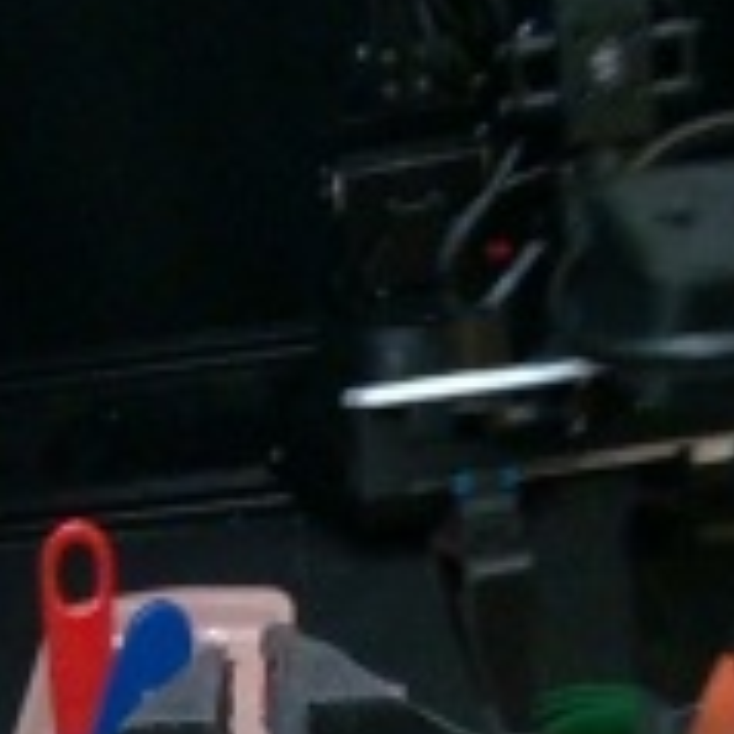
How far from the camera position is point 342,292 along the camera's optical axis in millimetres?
607

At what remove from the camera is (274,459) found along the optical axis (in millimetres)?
625

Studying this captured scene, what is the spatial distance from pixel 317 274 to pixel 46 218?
0.210 m

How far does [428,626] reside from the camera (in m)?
0.523

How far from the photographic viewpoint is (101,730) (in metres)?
0.291

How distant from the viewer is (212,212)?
2.408 feet

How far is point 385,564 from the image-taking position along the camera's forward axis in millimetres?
564

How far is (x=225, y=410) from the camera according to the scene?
69.7 cm

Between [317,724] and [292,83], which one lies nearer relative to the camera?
[317,724]

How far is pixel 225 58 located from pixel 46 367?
8.77 inches

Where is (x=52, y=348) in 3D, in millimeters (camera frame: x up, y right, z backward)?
(12, -251, -753)

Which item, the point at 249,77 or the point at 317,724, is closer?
the point at 317,724

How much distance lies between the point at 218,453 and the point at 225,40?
8.74 inches

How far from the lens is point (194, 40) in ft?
2.289

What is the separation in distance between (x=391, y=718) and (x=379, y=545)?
47.2 centimetres

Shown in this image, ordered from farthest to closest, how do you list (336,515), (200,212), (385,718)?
(200,212) > (336,515) > (385,718)

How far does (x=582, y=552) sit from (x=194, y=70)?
14.57 inches

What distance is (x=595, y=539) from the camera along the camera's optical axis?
22.38 inches

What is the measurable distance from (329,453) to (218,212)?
0.205 m

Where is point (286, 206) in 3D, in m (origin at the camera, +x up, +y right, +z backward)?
(0.089, -0.062, -0.739)

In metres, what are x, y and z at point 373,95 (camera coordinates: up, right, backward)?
(0.118, 0.002, -0.589)

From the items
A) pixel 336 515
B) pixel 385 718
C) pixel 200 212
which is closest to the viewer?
pixel 385 718
